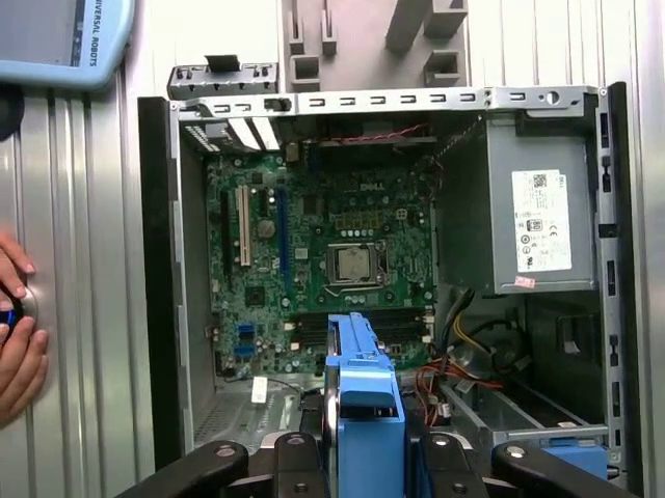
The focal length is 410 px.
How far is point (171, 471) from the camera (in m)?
0.096
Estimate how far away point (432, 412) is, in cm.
42.8
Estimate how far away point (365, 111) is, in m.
0.296
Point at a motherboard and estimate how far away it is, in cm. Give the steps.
Position in the image: (317, 236)
Endpoints: (210, 262), (431, 255)
Size in pixels = sqrt((431 - 210)**2 + (262 - 255)**2) = 221 px
Physical size ~ 24.4 cm
Distance = focal length * physical size / size in pixels = 410 * 24.4 / 221 = 45.3 cm
